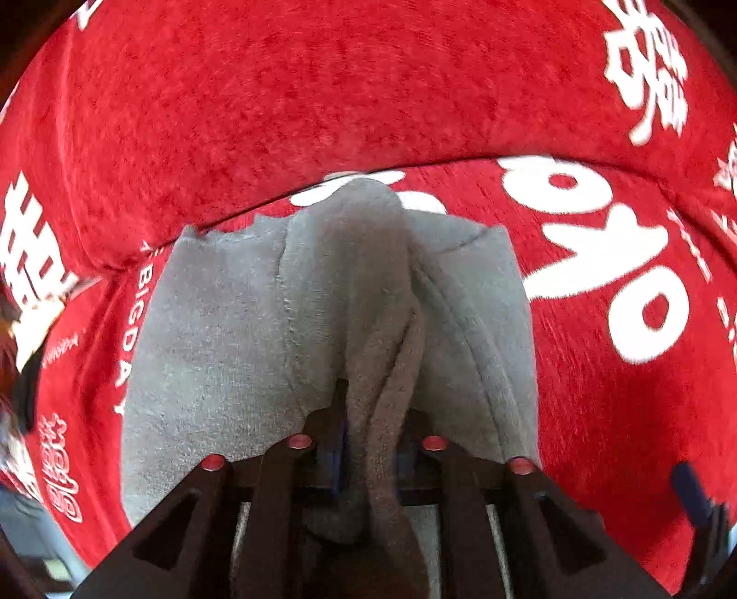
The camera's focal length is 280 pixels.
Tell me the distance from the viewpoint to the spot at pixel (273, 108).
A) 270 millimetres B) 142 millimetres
B
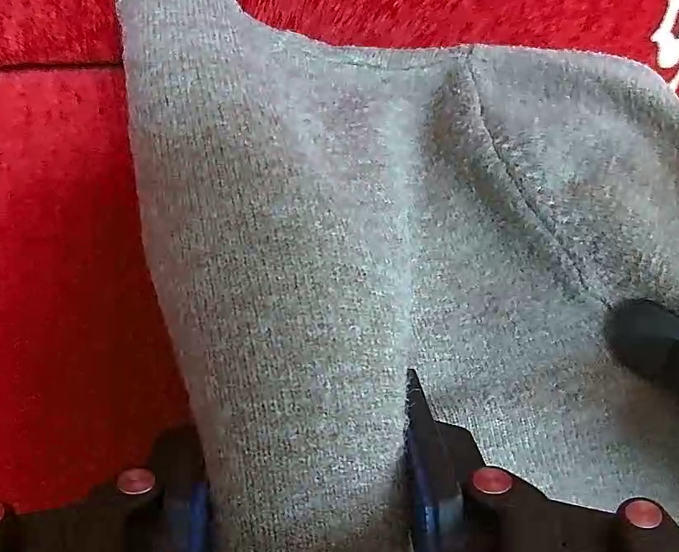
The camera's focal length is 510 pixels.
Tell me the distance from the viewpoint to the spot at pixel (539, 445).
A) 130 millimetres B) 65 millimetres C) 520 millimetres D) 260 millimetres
A
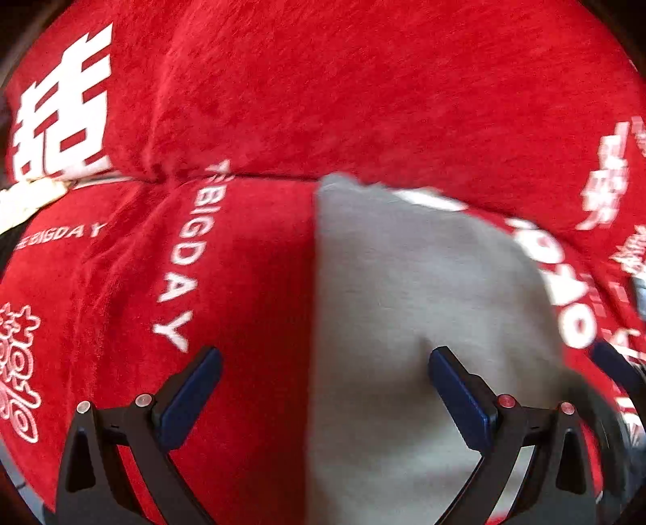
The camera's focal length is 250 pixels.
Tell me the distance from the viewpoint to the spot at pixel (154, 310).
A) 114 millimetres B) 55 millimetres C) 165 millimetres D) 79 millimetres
C
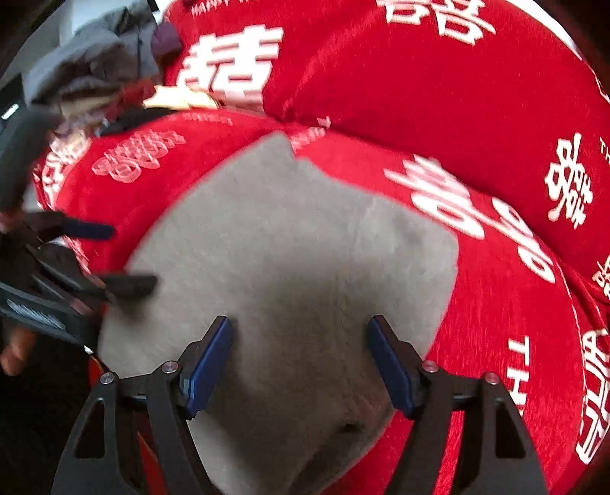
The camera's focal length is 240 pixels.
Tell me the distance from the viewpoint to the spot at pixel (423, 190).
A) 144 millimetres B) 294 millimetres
B
